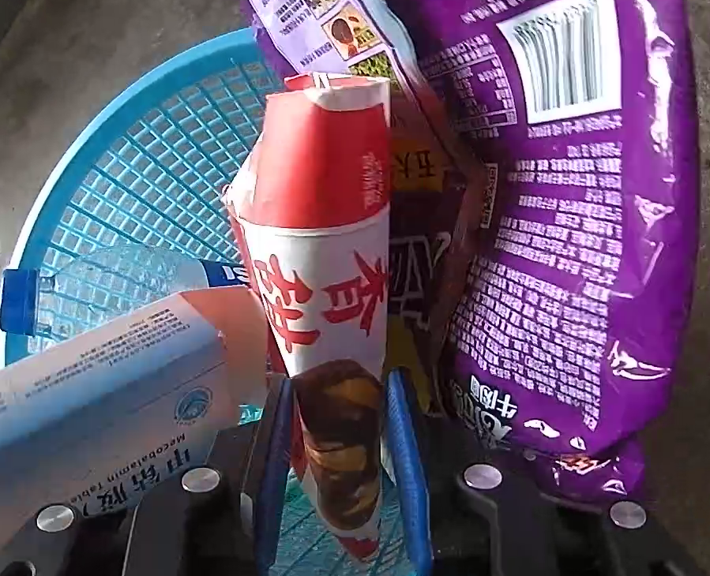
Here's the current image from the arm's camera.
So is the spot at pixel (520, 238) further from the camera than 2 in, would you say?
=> Yes.
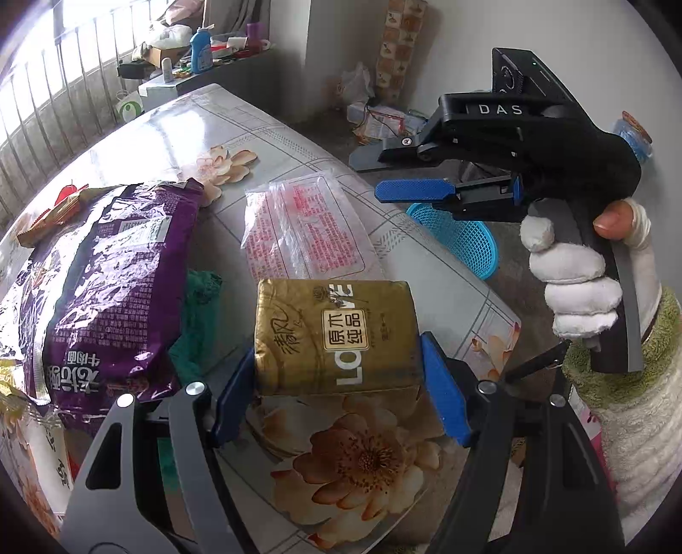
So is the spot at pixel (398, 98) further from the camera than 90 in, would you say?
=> No.
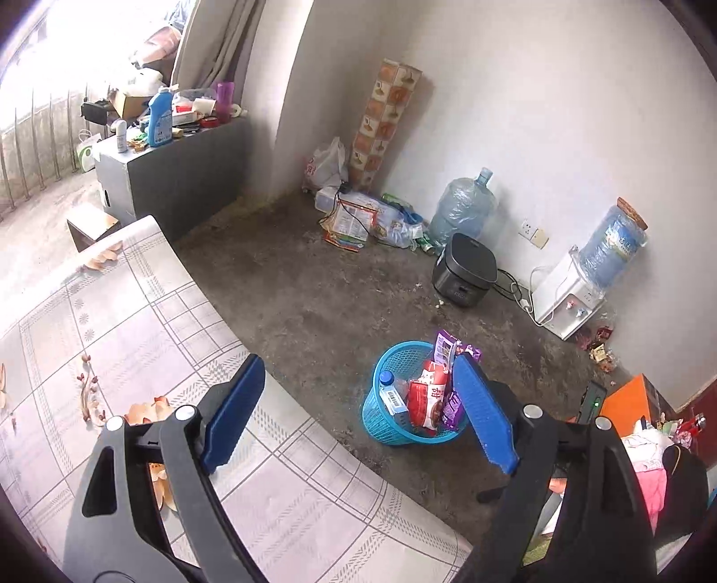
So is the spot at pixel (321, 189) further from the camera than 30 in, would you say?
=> Yes.
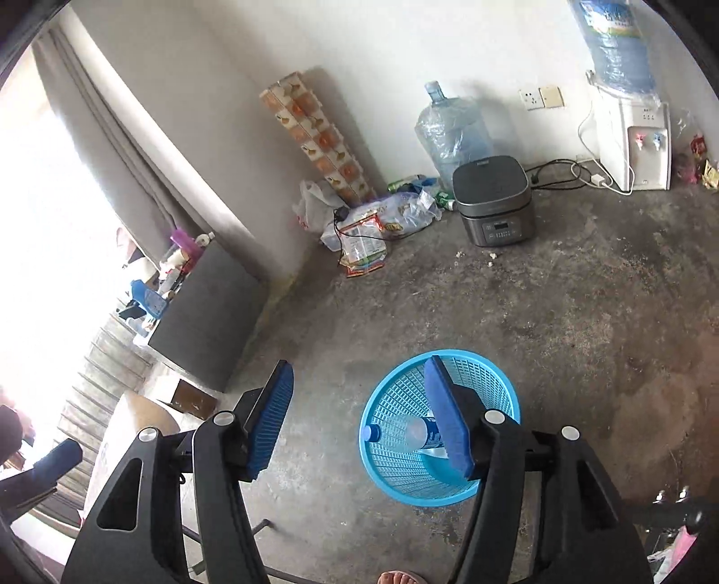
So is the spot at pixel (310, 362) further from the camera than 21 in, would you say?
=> Yes.
